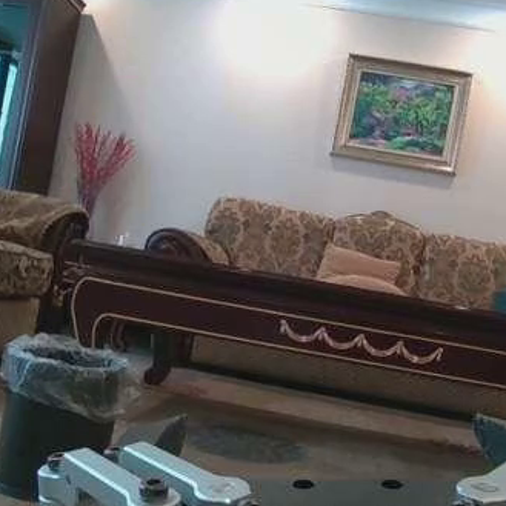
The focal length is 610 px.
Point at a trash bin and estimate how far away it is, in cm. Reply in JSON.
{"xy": [69, 391], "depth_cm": 114.4}
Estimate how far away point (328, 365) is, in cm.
278.7
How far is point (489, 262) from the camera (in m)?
3.475
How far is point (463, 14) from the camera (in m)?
3.838
